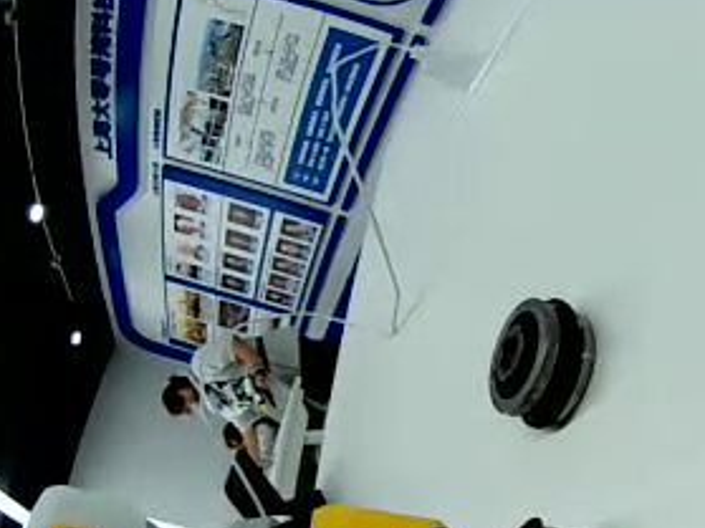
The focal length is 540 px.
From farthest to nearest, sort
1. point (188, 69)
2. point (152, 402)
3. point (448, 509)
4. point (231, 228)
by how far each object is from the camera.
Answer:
point (152, 402)
point (231, 228)
point (188, 69)
point (448, 509)

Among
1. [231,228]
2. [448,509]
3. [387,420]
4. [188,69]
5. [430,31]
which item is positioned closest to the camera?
[448,509]

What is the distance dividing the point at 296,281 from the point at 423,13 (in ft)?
6.466

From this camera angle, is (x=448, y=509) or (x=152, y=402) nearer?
(x=448, y=509)

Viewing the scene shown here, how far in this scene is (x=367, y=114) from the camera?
99.91 inches

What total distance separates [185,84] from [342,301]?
1.790 meters

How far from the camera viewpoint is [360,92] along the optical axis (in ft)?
8.030

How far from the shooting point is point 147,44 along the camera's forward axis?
2398mm

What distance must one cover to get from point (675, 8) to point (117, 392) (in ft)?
16.029

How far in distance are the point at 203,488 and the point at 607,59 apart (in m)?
4.458

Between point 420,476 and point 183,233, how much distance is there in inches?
131.42

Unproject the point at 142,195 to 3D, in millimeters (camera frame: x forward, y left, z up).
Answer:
(3211, 1344, 457)

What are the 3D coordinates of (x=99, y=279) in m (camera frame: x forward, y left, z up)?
(3.962, 2.043, -0.052)

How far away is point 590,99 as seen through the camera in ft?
0.743

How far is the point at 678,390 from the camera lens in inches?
4.45

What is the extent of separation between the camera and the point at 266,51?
7.716 feet

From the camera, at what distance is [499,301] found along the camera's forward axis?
25.9 cm

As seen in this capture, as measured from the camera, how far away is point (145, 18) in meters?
2.287

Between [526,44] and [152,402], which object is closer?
[526,44]

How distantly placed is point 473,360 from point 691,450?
168mm

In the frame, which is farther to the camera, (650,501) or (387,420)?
(387,420)

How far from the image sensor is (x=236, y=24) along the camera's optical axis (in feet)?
7.420

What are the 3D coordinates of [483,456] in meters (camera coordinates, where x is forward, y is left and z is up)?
(0.218, -0.056, -0.084)
